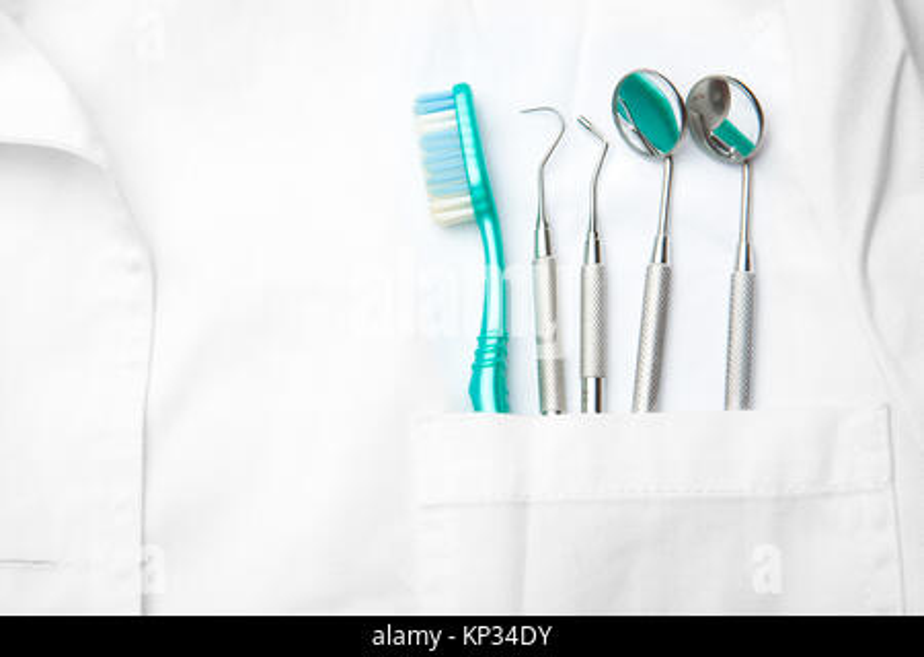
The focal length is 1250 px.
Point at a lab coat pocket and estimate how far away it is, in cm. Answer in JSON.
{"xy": [656, 512], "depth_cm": 30.9}
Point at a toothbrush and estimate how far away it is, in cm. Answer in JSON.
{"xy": [460, 208], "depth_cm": 33.4}
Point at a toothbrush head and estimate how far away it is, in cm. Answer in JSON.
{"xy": [452, 159], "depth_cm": 33.6}
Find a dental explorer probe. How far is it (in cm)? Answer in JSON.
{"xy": [549, 296], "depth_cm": 32.4}
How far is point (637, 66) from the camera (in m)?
0.344
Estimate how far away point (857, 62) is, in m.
0.325
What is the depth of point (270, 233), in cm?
33.3
